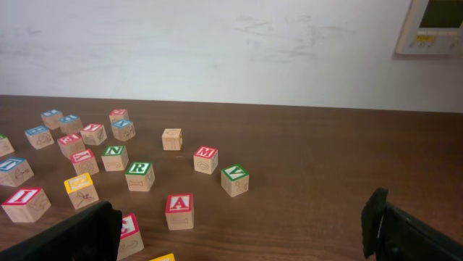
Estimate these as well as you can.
Which vertical edge of the picture, left or right, is nearest to the cube @ column 79, row 185? Format: JSON -> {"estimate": "left"}
Which direction, left or right, must x grow across the image so that the cube @ column 79, row 185 gets a smaller x than the block @ column 179, row 207? Format: JSON -> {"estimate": "right"}
